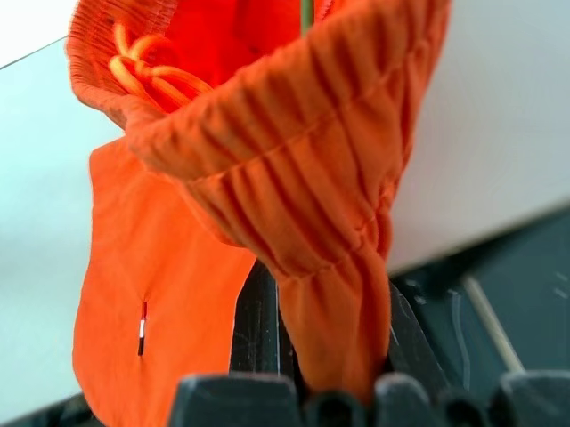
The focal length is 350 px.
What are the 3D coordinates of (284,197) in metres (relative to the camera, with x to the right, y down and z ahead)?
(0.001, -0.003, 0.067)

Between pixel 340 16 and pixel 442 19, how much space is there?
0.070 ft

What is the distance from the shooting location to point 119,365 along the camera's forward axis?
0.724 ft

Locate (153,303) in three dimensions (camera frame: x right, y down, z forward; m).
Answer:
(-0.084, 0.061, 0.232)

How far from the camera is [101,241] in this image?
26.2cm

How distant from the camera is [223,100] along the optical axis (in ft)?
0.216

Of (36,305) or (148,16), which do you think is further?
(36,305)

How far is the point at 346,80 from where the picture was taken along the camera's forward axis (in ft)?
0.216

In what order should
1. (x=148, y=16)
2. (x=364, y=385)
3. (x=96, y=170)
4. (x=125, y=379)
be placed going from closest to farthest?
(x=364, y=385), (x=148, y=16), (x=125, y=379), (x=96, y=170)

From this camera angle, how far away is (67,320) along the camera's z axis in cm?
28.8

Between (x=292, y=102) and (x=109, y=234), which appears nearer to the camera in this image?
(x=292, y=102)

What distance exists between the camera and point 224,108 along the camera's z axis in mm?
66

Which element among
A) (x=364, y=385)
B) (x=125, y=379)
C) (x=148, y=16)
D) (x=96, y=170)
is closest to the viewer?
(x=364, y=385)

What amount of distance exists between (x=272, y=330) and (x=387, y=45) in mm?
55

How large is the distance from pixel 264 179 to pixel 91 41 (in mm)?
123

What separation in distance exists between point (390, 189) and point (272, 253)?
30 millimetres

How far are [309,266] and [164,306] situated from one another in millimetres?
191

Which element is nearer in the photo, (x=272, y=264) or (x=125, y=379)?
(x=272, y=264)

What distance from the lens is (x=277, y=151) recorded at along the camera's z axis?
0.069 metres

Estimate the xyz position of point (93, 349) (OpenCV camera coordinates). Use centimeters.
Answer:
(-12.5, 9.2, 23.3)

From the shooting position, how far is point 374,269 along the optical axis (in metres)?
0.064

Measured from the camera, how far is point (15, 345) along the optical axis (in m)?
0.290
